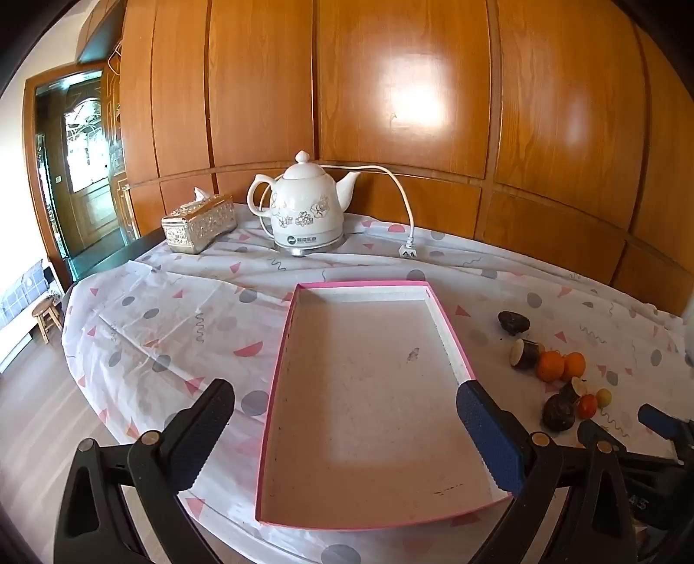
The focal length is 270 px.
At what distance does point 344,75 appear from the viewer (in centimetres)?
42.1

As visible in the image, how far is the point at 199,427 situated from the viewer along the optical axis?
71mm

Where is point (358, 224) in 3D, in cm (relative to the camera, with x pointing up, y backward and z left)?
(17.4, -58.1, -2.9)

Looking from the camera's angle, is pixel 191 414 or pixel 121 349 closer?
pixel 191 414

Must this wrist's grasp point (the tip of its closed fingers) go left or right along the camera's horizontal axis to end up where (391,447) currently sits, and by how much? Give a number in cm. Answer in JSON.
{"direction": "right", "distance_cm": 4.1}

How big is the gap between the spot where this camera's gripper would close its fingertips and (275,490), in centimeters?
13.6

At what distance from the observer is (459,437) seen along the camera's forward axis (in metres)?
0.21

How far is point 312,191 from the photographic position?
0.46m

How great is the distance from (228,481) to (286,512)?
5.9 centimetres

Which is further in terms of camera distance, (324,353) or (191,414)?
(324,353)

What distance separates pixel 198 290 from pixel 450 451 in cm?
44.1

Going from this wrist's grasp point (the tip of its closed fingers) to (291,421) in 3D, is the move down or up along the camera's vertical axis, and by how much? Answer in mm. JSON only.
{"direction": "down", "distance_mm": 77}

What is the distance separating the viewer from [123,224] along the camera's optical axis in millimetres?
1930

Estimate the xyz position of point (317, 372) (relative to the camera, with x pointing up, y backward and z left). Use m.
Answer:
(-0.075, -0.277, 0.029)

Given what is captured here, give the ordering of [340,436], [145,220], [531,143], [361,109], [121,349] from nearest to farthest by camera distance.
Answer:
[340,436] → [121,349] → [531,143] → [361,109] → [145,220]

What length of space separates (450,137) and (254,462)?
0.60 metres

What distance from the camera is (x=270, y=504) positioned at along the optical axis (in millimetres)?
159

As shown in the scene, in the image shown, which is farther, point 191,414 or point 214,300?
point 214,300

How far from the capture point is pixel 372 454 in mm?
201

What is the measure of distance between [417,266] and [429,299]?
77 mm

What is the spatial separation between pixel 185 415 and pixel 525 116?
618 mm

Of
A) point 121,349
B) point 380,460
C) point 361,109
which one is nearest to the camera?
point 380,460

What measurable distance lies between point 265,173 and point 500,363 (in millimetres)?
687

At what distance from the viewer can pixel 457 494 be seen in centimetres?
16.2

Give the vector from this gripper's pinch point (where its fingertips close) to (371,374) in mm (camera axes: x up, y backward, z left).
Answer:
(-42, -144, -28)

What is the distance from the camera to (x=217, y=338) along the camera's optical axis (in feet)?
1.06

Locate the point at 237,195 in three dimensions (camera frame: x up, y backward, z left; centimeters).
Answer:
(32.4, -72.1, 32.9)
